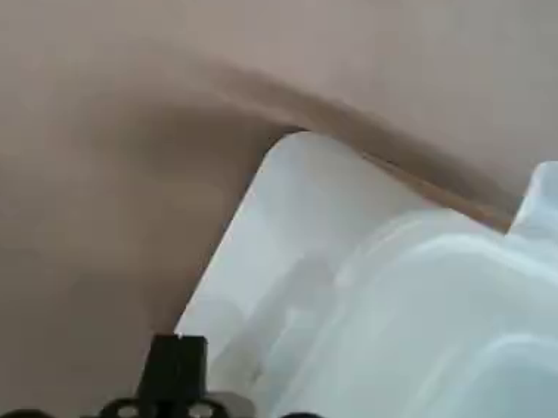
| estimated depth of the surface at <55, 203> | 8.7 in |
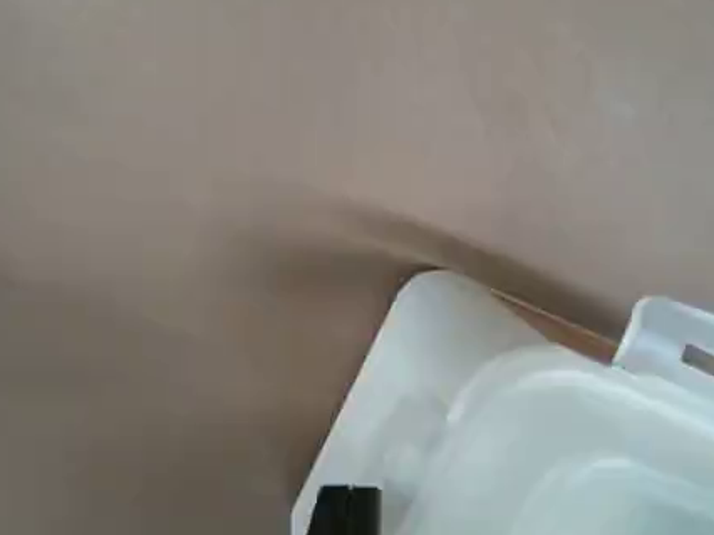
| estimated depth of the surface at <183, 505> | 10.6 in |
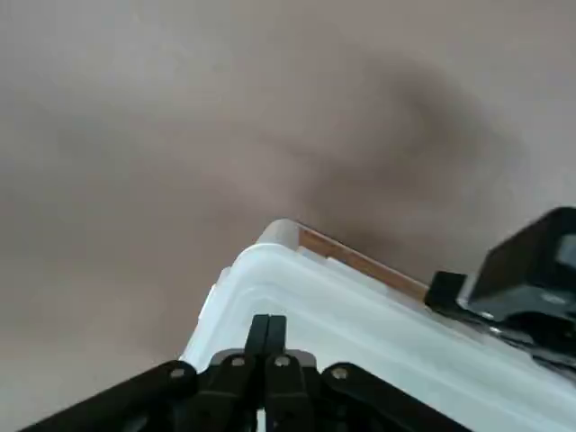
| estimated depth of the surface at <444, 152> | 10.7 in |
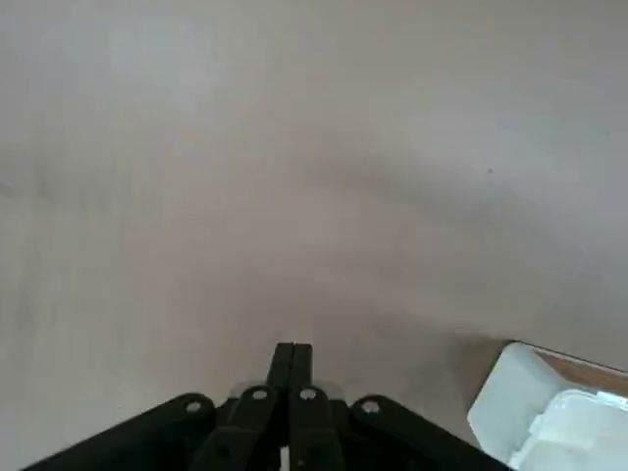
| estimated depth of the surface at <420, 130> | 15.5 in |
